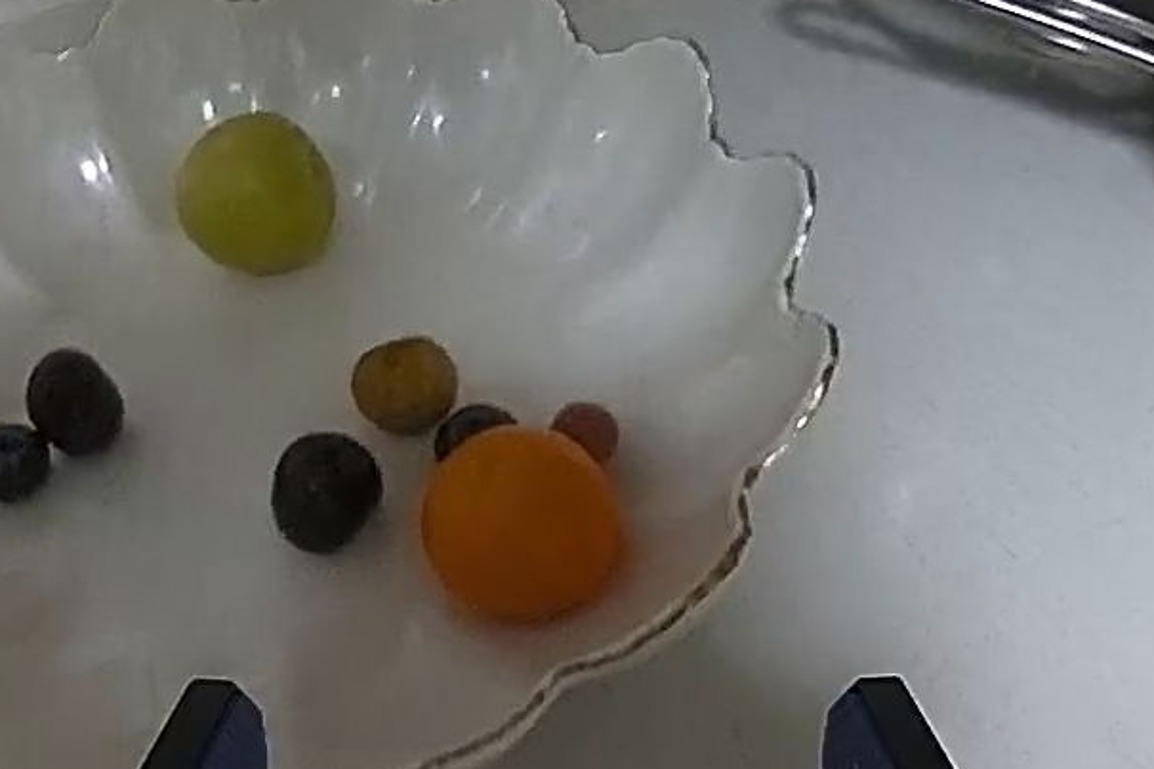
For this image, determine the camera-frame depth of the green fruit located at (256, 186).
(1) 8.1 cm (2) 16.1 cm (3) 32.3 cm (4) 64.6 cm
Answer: (3)
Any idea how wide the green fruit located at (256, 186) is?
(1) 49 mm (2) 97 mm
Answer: (1)
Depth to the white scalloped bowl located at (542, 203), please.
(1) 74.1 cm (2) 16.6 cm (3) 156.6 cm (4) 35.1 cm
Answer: (4)
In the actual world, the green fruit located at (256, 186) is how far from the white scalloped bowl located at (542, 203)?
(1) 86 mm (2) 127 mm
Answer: (1)
